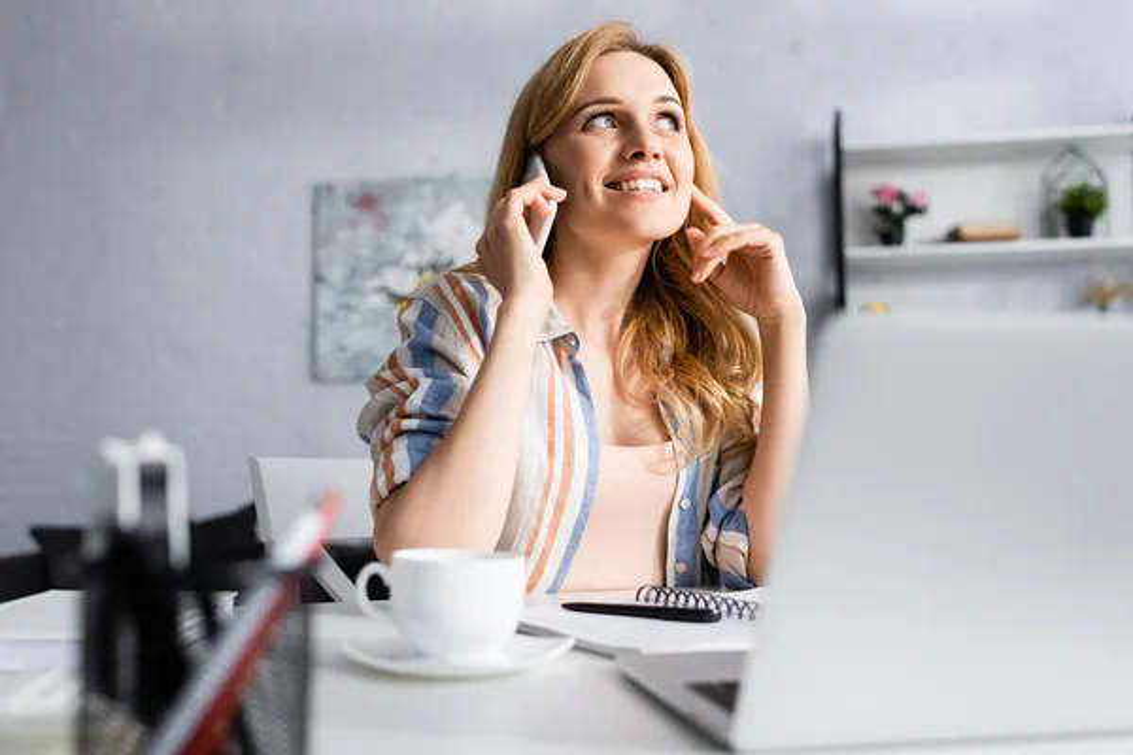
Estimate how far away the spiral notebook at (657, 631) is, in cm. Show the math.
Edges: (528, 625), (757, 622)
Real size across the line of sight ≈ 16.0 cm
Size in the image = √((757 - 528)² + (625 - 622)²) = 229 px
Focal length ≈ 1130 px
Distance = focal length × real size / size in the image = 1130 × 16.0 / 229 = 79.0 cm
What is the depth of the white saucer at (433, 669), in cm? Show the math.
Edges: (342, 652), (573, 646)
Real size across the line of sight ≈ 13.2 cm
Size in the image = √((573 - 342)² + (652 - 646)²) = 231 px
Distance = focal length × real size / size in the image = 1130 × 13.2 / 231 = 64.6 cm
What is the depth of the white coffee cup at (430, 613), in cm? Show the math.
Edges: (355, 602), (524, 602)
Real size across the line of sight ≈ 9.5 cm
Size in the image = 524 - 355 = 169 px
Distance = focal length × real size / size in the image = 1130 × 9.5 / 169 = 63.5 cm
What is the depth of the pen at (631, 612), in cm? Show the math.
Edges: (561, 605), (721, 618)
Real size across the line of sight ≈ 11.8 cm
Size in the image = √((721 - 561)² + (618 - 605)²) = 161 px
Distance = focal length × real size / size in the image = 1130 × 11.8 / 161 = 82.8 cm
